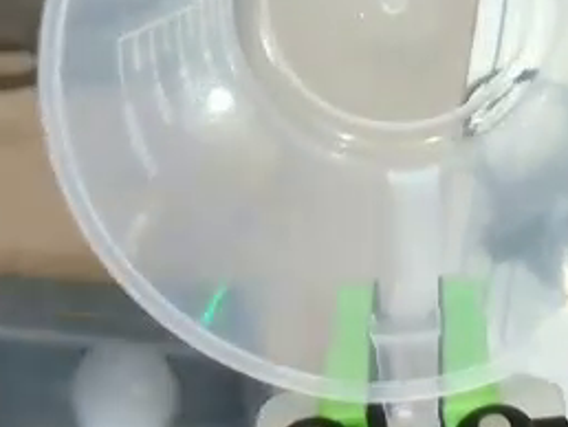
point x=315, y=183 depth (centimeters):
18.0
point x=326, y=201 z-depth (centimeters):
17.5
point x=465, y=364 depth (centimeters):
11.6
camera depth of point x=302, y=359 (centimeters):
12.4
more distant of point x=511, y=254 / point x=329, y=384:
point x=511, y=254
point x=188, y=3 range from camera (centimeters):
14.8
